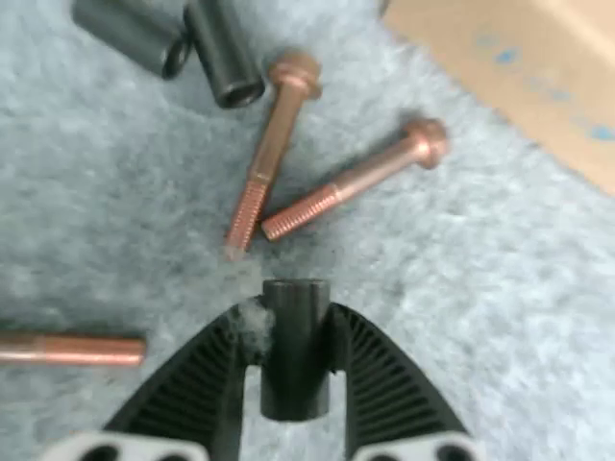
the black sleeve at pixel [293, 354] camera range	0.110 m.
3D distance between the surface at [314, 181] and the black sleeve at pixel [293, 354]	0.069 m.
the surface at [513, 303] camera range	0.167 m.
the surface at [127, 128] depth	0.147 m.
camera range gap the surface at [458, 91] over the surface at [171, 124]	0.024 m.
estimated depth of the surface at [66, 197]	0.141 m.
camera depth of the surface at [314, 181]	0.158 m.
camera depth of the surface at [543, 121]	0.156 m.
